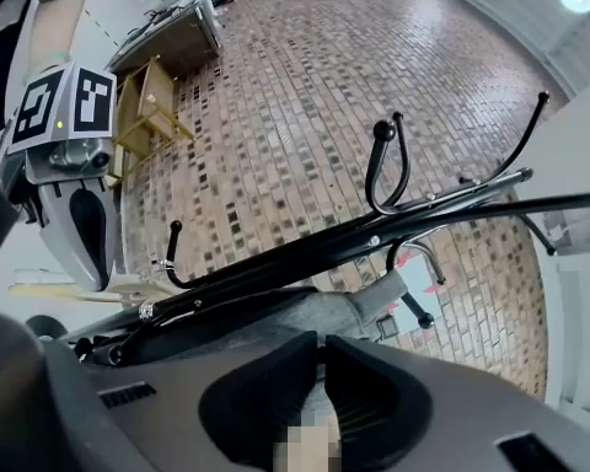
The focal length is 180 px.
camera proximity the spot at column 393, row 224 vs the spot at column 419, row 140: The spot at column 393, row 224.
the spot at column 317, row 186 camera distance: 33 inches.
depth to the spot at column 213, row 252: 35 inches.
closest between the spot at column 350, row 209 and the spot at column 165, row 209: The spot at column 350, row 209.
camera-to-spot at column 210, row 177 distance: 37 inches.
